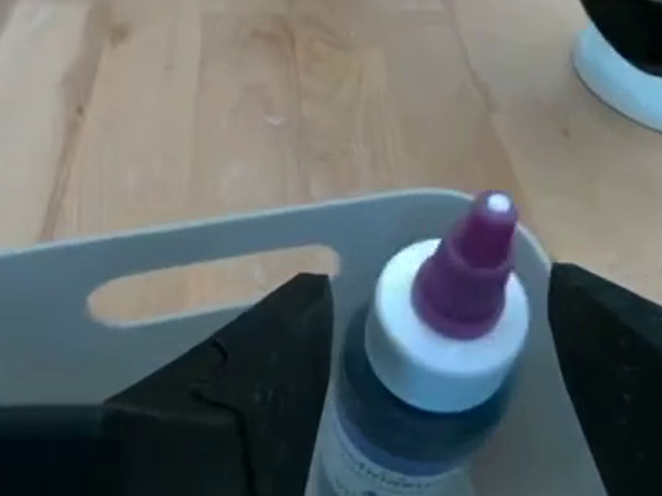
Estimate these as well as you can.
Because of the bottle at pixel (438, 330), which side of the frame is the safe lane, right or left? Return JSON.
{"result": "left"}
If the bottle at pixel (438, 330) were slid straight up to the top edge of the photo, would it still be in the right half? Return JSON.
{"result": "yes"}
